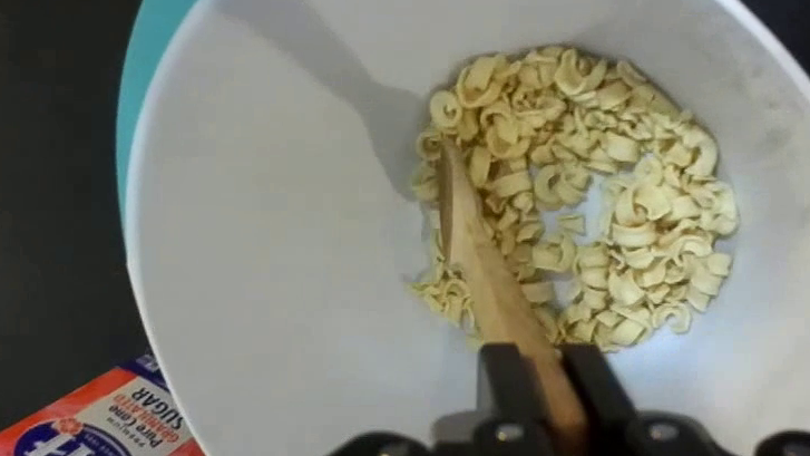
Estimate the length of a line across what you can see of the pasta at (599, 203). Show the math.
Real span ~ 16.4 cm
Edges: (466, 64), (703, 312)
Span in pixels = sqrt((703 - 466)**2 + (312 - 64)**2) = 343 px
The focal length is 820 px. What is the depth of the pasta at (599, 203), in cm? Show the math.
Depth = focal length * real span / span in pixels = 820 * 16.4 / 343 = 39.2 cm
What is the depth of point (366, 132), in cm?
41.7
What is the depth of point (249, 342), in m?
0.39
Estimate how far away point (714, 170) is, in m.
0.37
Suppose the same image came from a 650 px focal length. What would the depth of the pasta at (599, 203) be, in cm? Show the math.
Depth = focal length * real span / span in pixels = 650 * 16.4 / 343 = 31.1 cm
